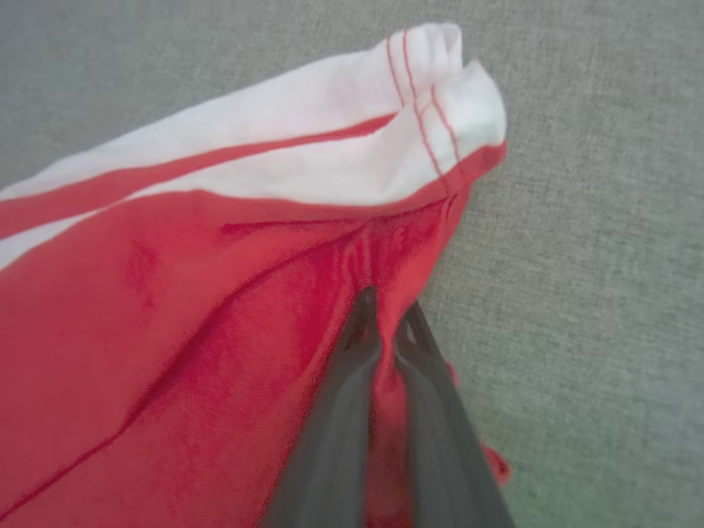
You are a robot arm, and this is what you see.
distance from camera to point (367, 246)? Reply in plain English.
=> Approximately 10.3 centimetres.
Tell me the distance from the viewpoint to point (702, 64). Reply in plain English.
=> 10.2 centimetres.
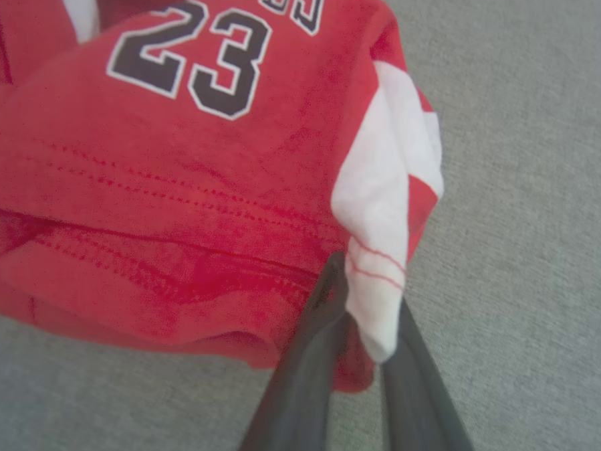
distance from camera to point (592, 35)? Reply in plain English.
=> Approximately 18.7 centimetres.
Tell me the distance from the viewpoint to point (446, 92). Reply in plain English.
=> 16.7 centimetres.
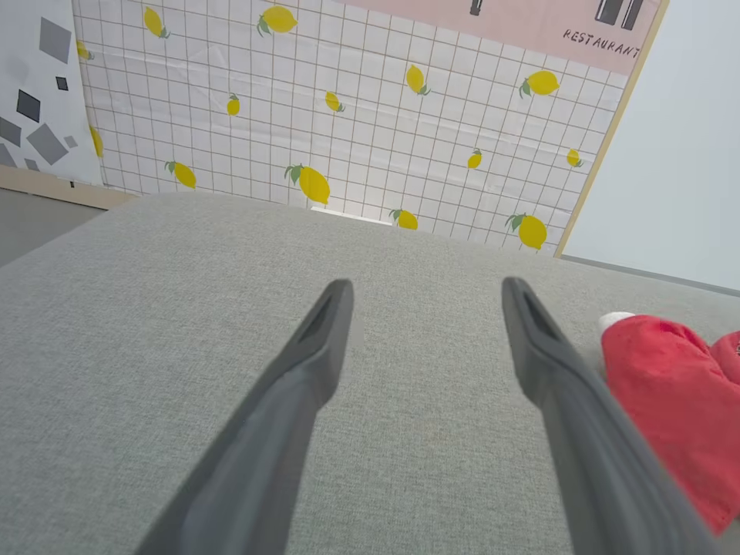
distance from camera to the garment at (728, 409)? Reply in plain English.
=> Approximately 18.8 centimetres.
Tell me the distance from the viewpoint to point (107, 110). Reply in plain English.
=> 94.6 centimetres.
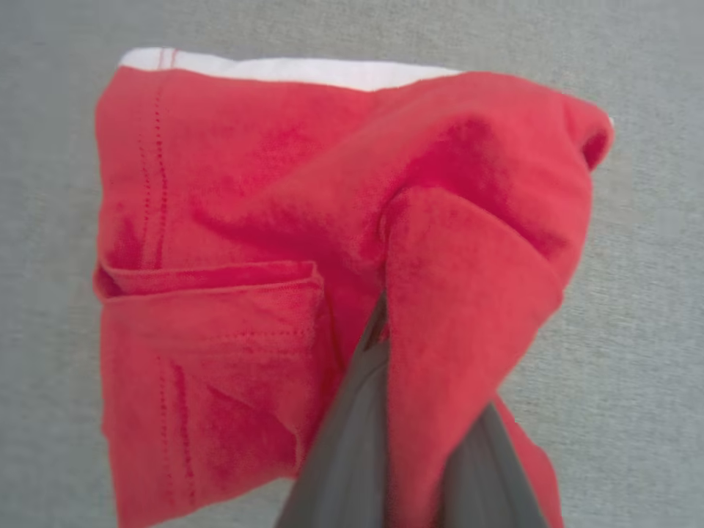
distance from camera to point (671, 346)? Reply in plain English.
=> Approximately 14.7 centimetres.
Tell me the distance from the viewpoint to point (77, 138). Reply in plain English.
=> 17.4 centimetres.
